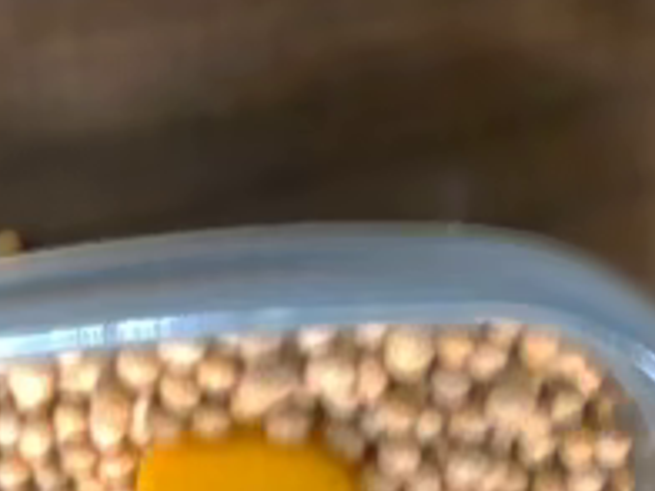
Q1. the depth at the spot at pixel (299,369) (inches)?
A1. 6.2 in.

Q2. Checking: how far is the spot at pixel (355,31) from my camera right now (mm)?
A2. 205 mm.

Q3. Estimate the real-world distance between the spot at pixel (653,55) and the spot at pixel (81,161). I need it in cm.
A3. 11.0 cm.

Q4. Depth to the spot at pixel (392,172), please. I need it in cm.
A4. 21.0 cm.

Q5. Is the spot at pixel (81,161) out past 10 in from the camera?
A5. No.

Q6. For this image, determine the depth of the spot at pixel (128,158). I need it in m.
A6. 0.208 m.

